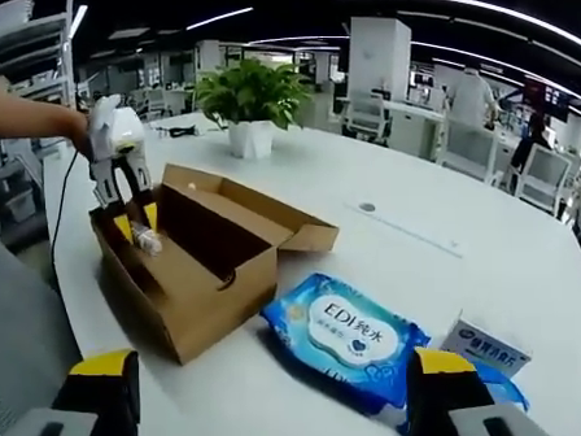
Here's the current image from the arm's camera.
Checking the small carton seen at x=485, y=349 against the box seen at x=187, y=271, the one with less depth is the small carton.
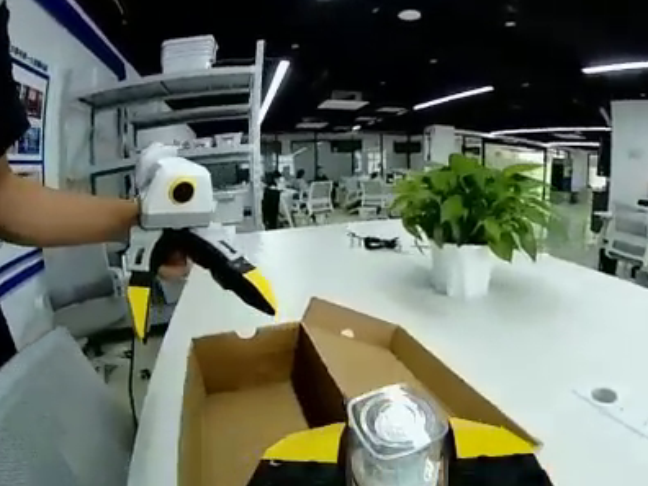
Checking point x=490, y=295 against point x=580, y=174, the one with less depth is point x=490, y=295.
